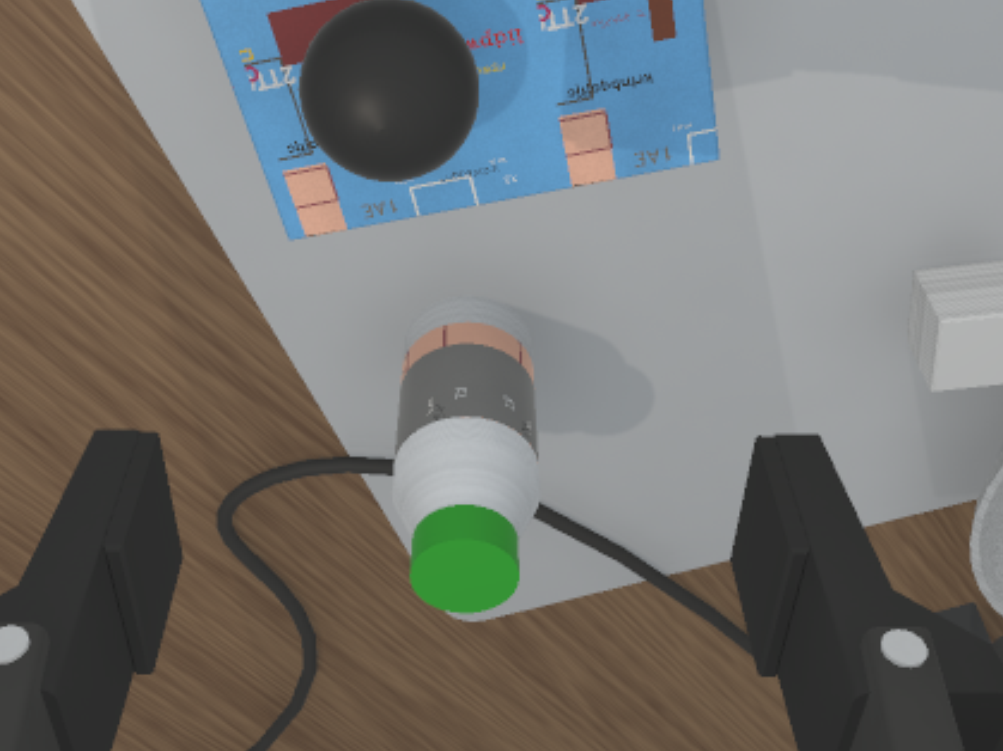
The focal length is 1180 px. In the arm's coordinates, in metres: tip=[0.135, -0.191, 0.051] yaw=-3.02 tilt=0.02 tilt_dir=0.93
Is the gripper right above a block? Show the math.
Block: at (970, 326)
Spot straight below the gripper: (466, 105)
Offset right in the picture ~ 0.155 m
Offset up in the picture ~ -0.100 m
Picture right, in the arm's axes = (cos(yaw), sin(yaw)) = (cos(-3.02), sin(-3.02)) = (-0.993, -0.121)
Picture up, in the arm's axes = (-sin(yaw), cos(yaw)) = (0.121, -0.993)
Move = offset right * picture right + offset up * picture up = 0.155 * (-0.993, -0.121) + (-0.100) * (0.121, -0.993) = (-0.166, 0.081) m
Goal = tip + move = (0.135, -0.191) + (-0.166, 0.081) = (-0.031, -0.110) m
Distance to move = sqrt((-0.166)**2 + 0.081**2) = 0.185 m
Lined up (within 0.02 m)? 0.185 >= 0.02, so no
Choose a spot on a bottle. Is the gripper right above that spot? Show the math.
Bottle: at (465, 450)
Spot straight below the gripper: (466, 105)
Offset right in the picture ~ 0.001 m
Offset up in the picture ~ -0.113 m
Picture right, in the arm's axes = (cos(yaw), sin(yaw)) = (cos(-3.02), sin(-3.02)) = (-0.993, -0.121)
Picture up, in the arm's axes = (-sin(yaw), cos(yaw)) = (0.121, -0.993)
Move = offset right * picture right + offset up * picture up = 0.001 * (-0.993, -0.121) + (-0.113) * (0.121, -0.993) = (-0.015, 0.112) m
Goal = tip + move = (0.135, -0.191) + (-0.015, 0.112) = (0.120, -0.079) m
Distance to move = sqrt((-0.015)**2 + 0.112**2) = 0.113 m
Lined up (within 0.02 m)? 0.113 >= 0.02, so no
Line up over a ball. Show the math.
Ball: at (388, 89)
Spot straight below the gripper: (466, 105)
Offset right in the picture ~ -0.016 m
Offset up in the picture ~ 0.007 m
Picture right, in the arm's axes = (cos(yaw), sin(yaw)) = (cos(-3.02), sin(-3.02)) = (-0.993, -0.121)
Picture up, in the arm's axes = (-sin(yaw), cos(yaw)) = (0.121, -0.993)
Move = offset right * picture right + offset up * picture up = -0.016 * (-0.993, -0.121) + 0.007 * (0.121, -0.993) = (0.017, -0.005) m
Goal = tip + move = (0.135, -0.191) + (0.017, -0.005) = (0.152, -0.196) m
Distance to move = sqrt(0.017**2 + (-0.005)**2) = 0.018 m
Already lined up (within 0.02 m)? 0.018 < 0.02, so yes
